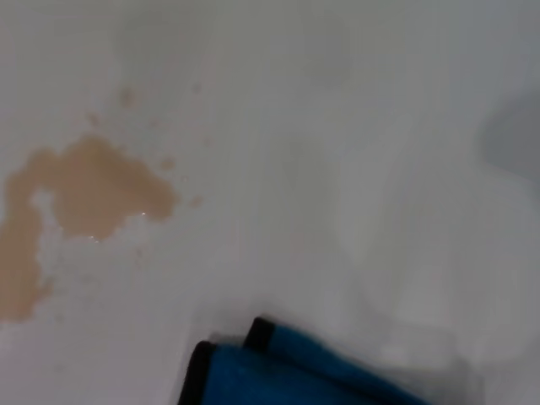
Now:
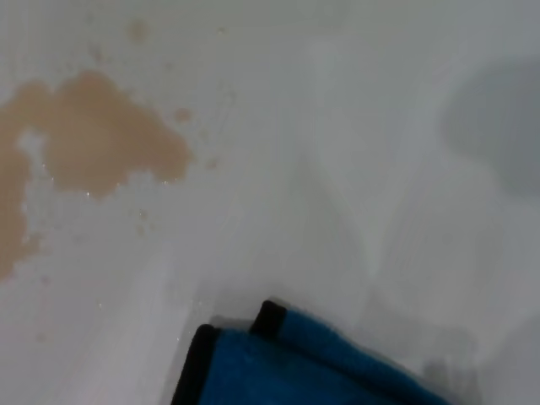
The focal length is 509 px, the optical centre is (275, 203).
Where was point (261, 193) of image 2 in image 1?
[235, 224]
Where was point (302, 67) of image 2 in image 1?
[260, 111]
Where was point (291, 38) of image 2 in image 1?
[248, 88]
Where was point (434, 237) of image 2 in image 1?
[391, 248]
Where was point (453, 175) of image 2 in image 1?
[402, 190]
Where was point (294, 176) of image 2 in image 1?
[262, 206]
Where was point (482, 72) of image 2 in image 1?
[417, 98]
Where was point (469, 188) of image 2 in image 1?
[418, 201]
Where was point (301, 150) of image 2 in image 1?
[266, 183]
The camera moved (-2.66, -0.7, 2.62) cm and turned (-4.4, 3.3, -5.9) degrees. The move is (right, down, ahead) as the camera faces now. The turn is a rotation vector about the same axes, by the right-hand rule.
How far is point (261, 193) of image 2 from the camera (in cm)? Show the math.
Match in image 1: (235, 224)
Lens distortion: small
Corrected for the turn = (235, 224) rotated by (4.4, -3.3, 5.9) degrees = (205, 179)
Parallax in x = 205 − 261 = -56 px
Pixels from centre = 205 − 275 = -70 px
Depth = (focal length × move right − pixels from centre × move ahead) / parallax = (509 × (-2.66) − (-70) × 2.62) / (-56) = (-1353.94 − (-183.4)) / (-56) = -1170.54 / (-56) = 20.9 cm
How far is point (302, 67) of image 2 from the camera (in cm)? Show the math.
Match in image 1: (260, 111)
Lens distortion: small
Corrected for the turn = (260, 111) rotated by (4.4, -3.3, 5.9) degrees = (242, 67)
Parallax in x = 242 − 302 = -60 px
Pixels from centre = 242 − 275 = -33 px
Depth = (focal length × move right − pixels from centre × move ahead) / parallax = (509 × (-2.66) − (-33) × 2.62) / (-60) = (-1353.94 − (-86.46)) / (-60) = -1267.48 / (-60) = 21.1 cm
